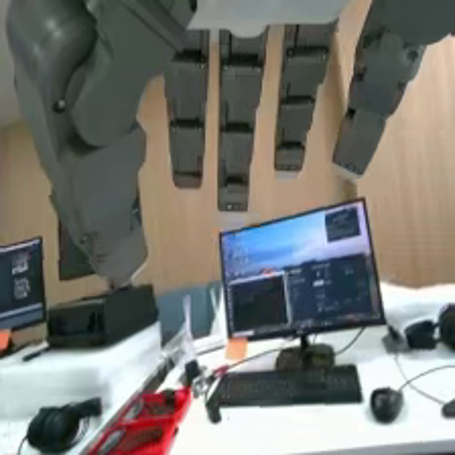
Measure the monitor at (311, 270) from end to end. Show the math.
True size ≈ 52.8 cm
Edges: (224, 284), (375, 261)
Size in the image = √((375 − 224)² + (284 − 261)²) = 153 px
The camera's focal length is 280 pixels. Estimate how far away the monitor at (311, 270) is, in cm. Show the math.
Distance from the camera = focal length × true size ÷ size in the image = 280 × 52.8 ÷ 153 = 96.6 cm
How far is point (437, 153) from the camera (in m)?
2.229
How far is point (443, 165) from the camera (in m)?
2.222
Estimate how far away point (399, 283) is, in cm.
223.5
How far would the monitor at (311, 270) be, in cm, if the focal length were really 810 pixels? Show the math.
Distance from the camera = focal length × true size ÷ size in the image = 810 × 52.8 ÷ 153 = 279.5 cm
